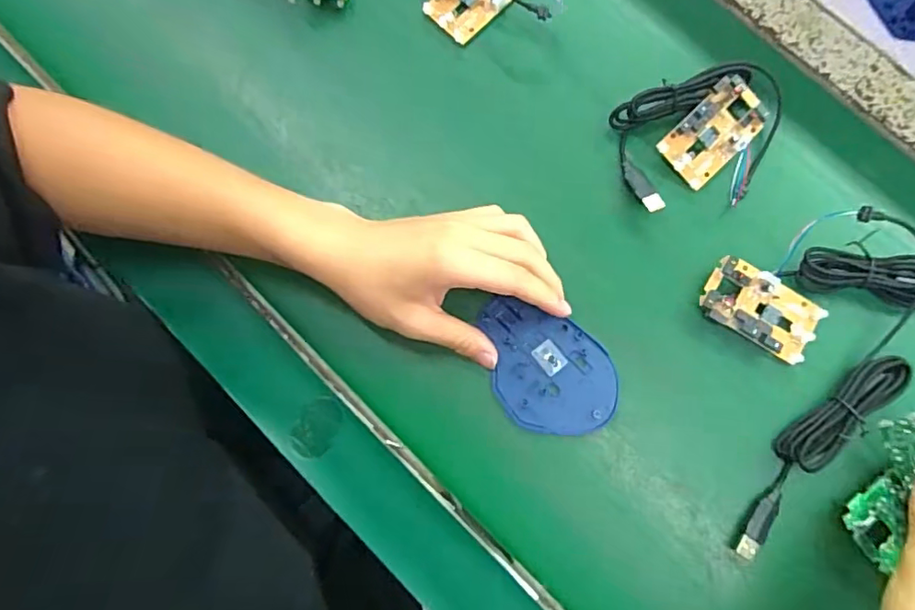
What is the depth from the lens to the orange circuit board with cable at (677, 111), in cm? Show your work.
Edge pixels: (609, 119), (781, 119)
True size across the line of sight ≈ 12.3 cm
Size in pixels = 781 - 609 = 172 px
Focal length ≈ 570 px
Depth = focal length · true size / size in pixels = 570 · 12.3 / 172 = 40.8 cm
